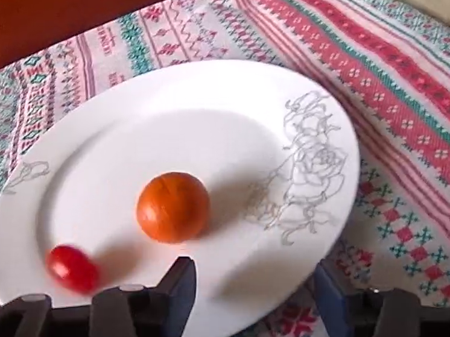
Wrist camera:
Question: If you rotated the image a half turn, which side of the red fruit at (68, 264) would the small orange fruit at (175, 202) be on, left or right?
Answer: Left

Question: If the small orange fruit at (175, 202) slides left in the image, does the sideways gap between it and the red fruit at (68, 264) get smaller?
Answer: Yes

